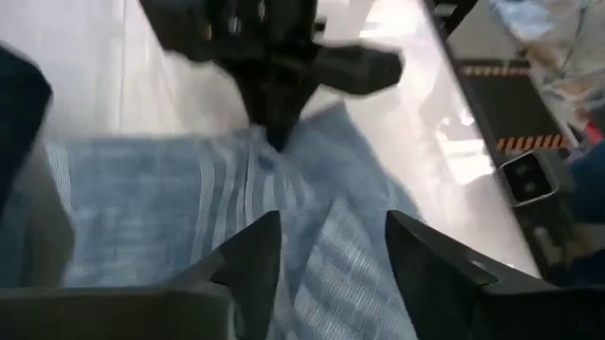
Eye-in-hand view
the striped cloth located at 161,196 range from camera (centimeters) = 22
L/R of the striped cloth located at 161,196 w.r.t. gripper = left
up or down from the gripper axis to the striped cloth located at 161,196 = down
